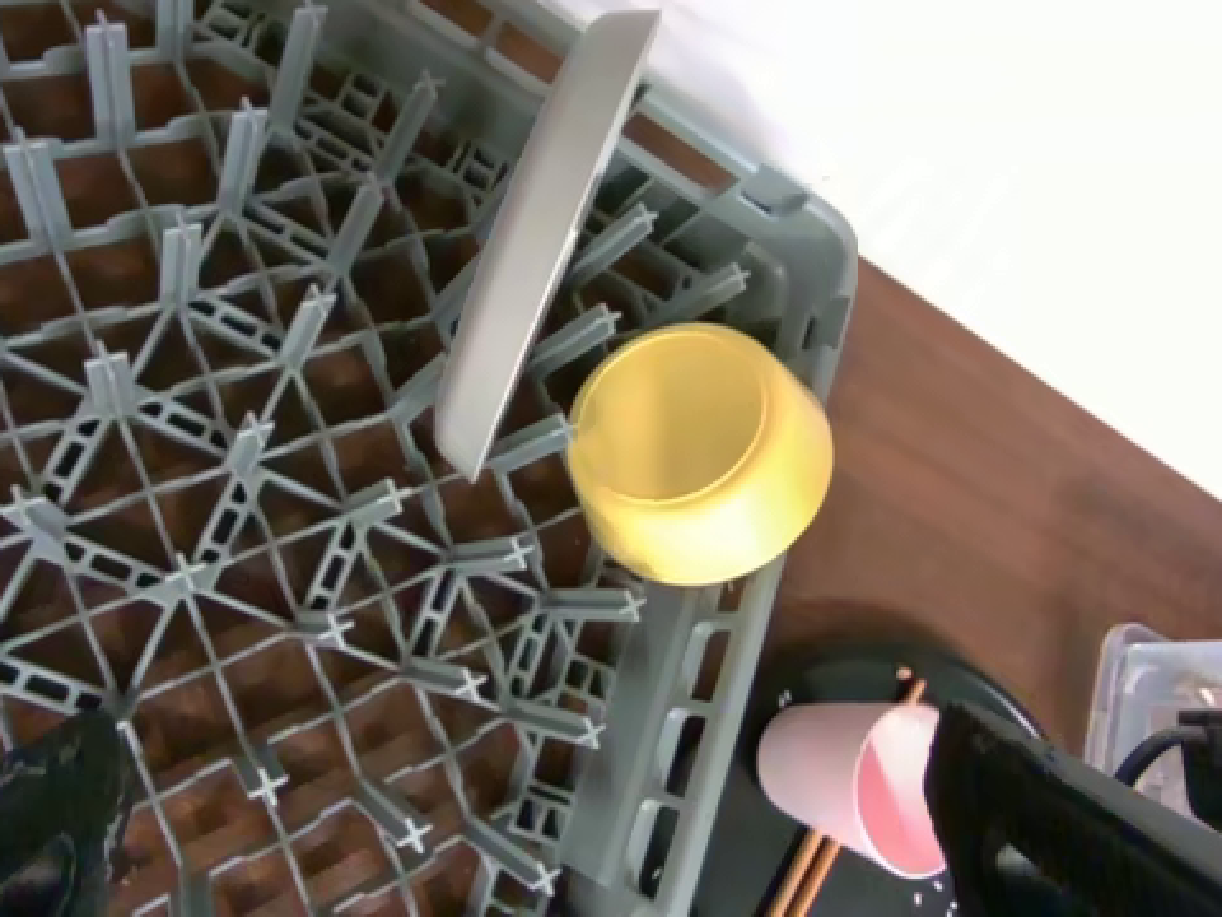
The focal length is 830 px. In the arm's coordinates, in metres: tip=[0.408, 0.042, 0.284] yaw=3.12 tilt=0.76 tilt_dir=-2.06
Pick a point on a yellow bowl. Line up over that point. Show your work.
Yellow bowl: pixel (698, 454)
Spot straight below the gripper: (265, 663)
Offset right in the image ≈ 0.153 m
Offset up in the image ≈ 0.085 m
Image right, in the arm's axes = (cos(yaw), sin(yaw)) = (cos(3.12), sin(3.12)) = (-1.000, 0.022)
Image up, in the arm's axes = (-sin(yaw), cos(yaw)) = (-0.022, -1.000)
Move = offset right × image right + offset up × image up = 0.153 × (-1.000, 0.022) + 0.085 × (-0.022, -1.000) = (-0.155, -0.082) m
Goal = tip + move = (0.408, 0.042) + (-0.155, -0.082) = (0.253, -0.040) m
Distance to move = √((-0.155)² + (-0.082)²) = 0.175 m
Lined up to begin with (within 0.02 m)? 0.175 ≥ 0.02, so no
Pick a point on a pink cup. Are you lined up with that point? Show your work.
Pink cup: pixel (841, 750)
Spot straight below the gripper: (265, 663)
Offset right in the image ≈ 0.246 m
Offset up in the image ≈ -0.038 m
Image right, in the arm's axes = (cos(yaw), sin(yaw)) = (cos(3.12), sin(3.12)) = (-1.000, 0.022)
Image up, in the arm's axes = (-sin(yaw), cos(yaw)) = (-0.022, -1.000)
Move = offset right × image right + offset up × image up = 0.246 × (-1.000, 0.022) + (-0.038) × (-0.022, -1.000) = (-0.245, 0.043) m
Goal = tip + move = (0.408, 0.042) + (-0.245, 0.043) = (0.163, 0.085) m
Distance to move = √((-0.245)² + 0.043²) = 0.249 m
Lined up (within 0.02 m)? 0.249 ≥ 0.02, so no
